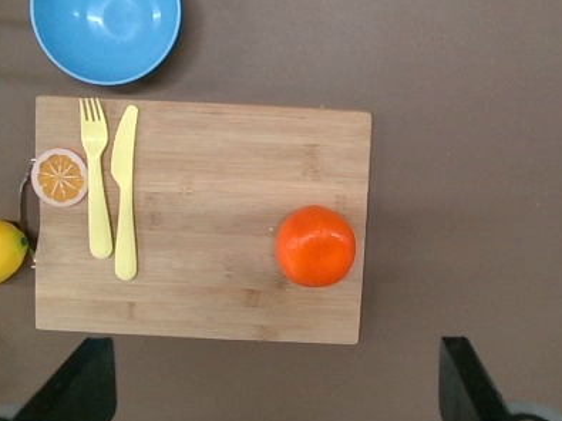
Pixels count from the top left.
Tell me how far the end effector's fingertips are from the bamboo cutting board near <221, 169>. Measure in centimeters. Answer in JSON.
Answer:
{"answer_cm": 39.2}
Are the gripper and the small round bright orange fruit near <316, 241> aligned to within 4 cm? Answer in JSON.
Answer:
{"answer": false}
The small round bright orange fruit near <316, 241> is how far from the camera in centimeters? Answer in JSON.
Answer:
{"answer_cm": 48.6}
